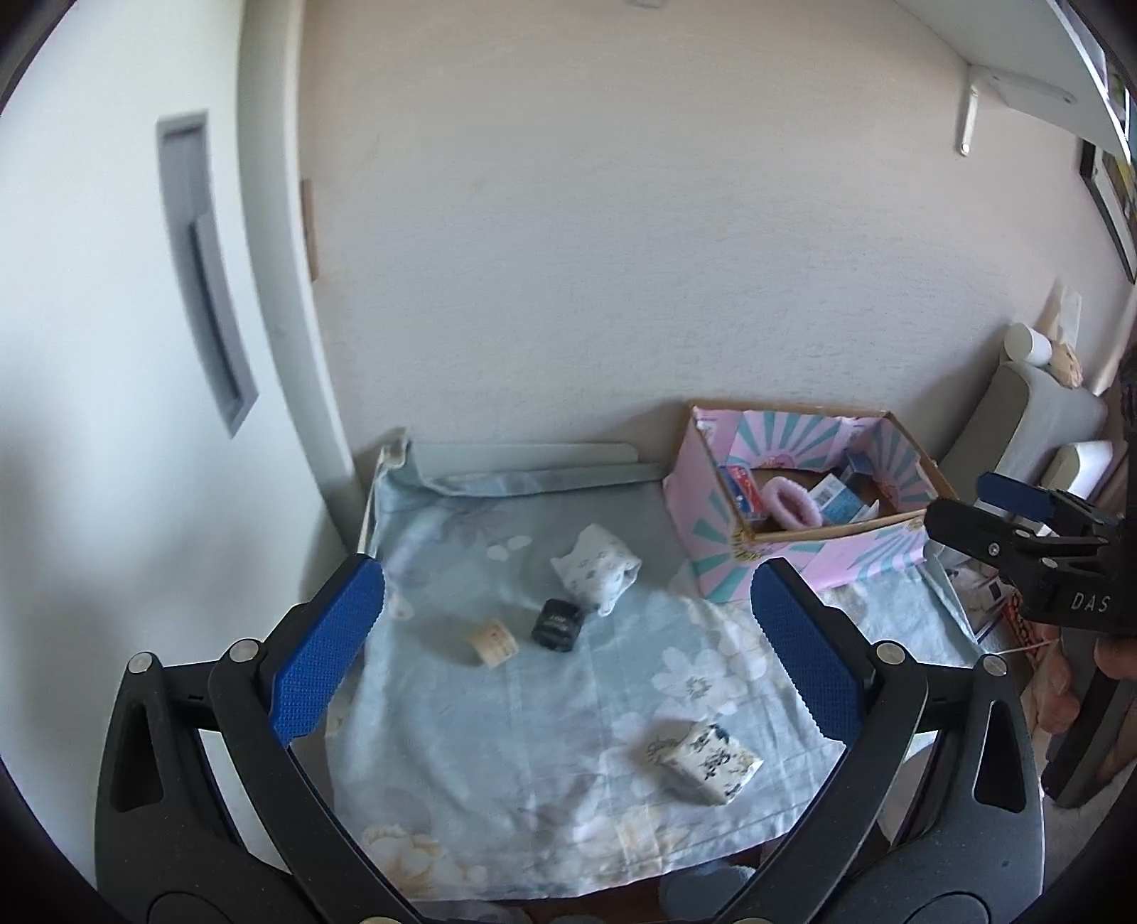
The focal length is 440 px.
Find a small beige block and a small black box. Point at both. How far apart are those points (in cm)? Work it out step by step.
Small beige block: pixel (492, 642), depth ≈ 34.0 cm
Small black box: pixel (558, 625), depth ≈ 33.9 cm
Difference across the image ≈ 5.8 cm
Depth difference = 34.0 - 33.9 = 0.1 cm
Total distance = √(difference across the image² + depth difference²) = √(5.8² + 0.1²) = 5.8 cm
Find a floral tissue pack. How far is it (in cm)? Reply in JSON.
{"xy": [708, 765], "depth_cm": 26.9}
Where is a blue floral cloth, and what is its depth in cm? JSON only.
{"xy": [568, 711], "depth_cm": 31.3}
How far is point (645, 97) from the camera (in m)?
0.23
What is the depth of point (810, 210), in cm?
30.9
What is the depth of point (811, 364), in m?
0.43
